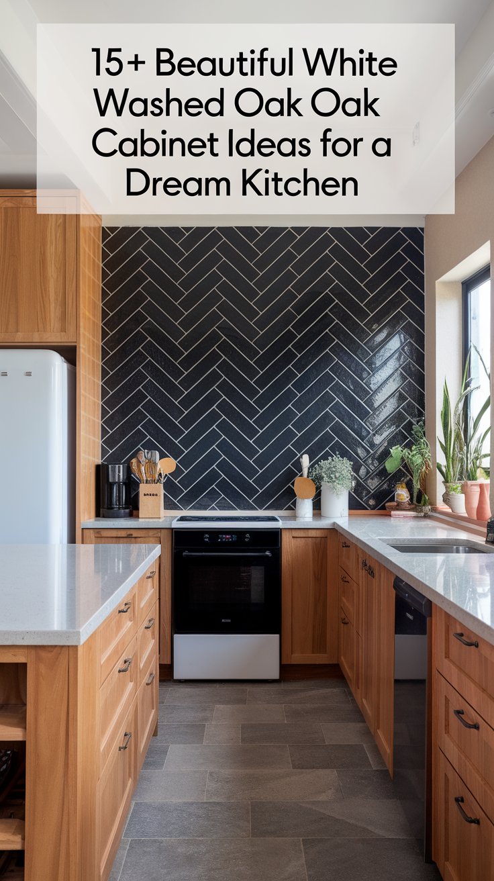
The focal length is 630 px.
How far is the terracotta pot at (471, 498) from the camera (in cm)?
311.7
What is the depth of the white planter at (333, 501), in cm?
379.3
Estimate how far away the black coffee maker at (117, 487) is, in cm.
381.1
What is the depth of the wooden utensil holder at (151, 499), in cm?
377.0
